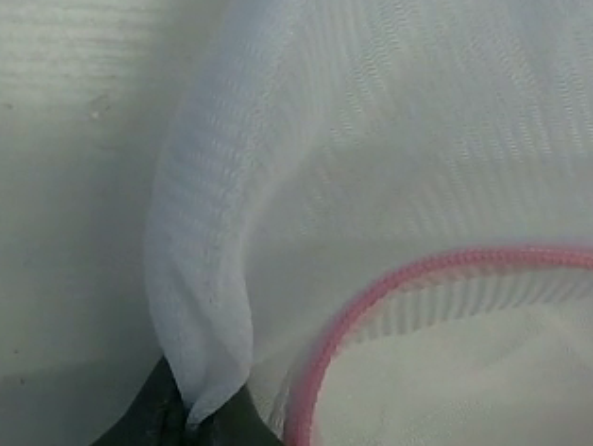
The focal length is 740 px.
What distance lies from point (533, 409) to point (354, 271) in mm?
61

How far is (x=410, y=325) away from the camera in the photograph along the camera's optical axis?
6.53 inches

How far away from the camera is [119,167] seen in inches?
5.49

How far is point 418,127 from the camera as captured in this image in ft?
0.533

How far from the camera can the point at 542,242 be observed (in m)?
0.176

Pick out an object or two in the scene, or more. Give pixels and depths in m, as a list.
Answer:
- bag (524, 394): 0.180 m

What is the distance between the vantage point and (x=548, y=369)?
0.181 meters

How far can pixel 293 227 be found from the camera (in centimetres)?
15.4

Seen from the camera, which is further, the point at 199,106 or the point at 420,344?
the point at 420,344

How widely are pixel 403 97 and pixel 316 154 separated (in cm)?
2.4

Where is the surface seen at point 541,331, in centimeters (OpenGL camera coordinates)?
(5.9, -2.6, -17.9)

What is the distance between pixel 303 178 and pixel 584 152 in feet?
0.235

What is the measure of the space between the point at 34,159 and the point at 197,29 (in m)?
0.040

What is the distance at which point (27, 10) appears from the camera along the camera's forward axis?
0.130 m

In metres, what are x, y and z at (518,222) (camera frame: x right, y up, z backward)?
(0.051, 0.000, -0.174)

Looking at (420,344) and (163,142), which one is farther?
(420,344)

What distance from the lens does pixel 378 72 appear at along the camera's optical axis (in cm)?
15.8
